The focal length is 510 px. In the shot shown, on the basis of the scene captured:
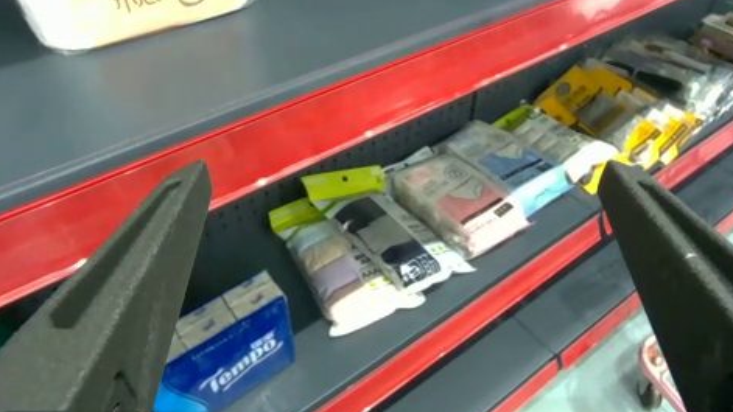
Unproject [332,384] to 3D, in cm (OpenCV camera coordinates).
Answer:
(-4.1, 21.3, 61.2)

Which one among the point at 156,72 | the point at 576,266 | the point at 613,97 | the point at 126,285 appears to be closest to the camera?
the point at 126,285

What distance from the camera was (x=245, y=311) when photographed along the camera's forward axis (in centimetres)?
52.6

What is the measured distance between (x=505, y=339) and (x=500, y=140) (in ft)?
1.45

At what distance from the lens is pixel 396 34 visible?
0.35 metres

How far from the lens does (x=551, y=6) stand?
0.40 m

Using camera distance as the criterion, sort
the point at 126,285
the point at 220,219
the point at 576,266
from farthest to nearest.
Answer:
the point at 576,266 → the point at 220,219 → the point at 126,285

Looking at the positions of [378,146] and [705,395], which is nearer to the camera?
[705,395]

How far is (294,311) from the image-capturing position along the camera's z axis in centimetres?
68.2

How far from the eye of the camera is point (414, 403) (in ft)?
3.18

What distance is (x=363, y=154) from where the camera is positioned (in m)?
0.81

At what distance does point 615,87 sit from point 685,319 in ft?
3.10

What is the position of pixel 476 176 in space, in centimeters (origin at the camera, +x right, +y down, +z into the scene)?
(17.1, -4.5, 79.4)

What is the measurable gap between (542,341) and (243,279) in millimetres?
647

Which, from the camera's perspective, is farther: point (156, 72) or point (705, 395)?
point (156, 72)

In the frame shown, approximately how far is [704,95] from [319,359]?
811mm

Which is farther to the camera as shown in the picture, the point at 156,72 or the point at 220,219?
the point at 220,219

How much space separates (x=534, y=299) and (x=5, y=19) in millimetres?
1031

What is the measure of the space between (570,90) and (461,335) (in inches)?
21.05

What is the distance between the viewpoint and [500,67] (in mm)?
389

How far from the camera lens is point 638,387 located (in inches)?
42.76

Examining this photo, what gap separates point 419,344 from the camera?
2.148 ft

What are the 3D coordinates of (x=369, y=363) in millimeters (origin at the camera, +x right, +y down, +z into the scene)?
(3, 193, 630)
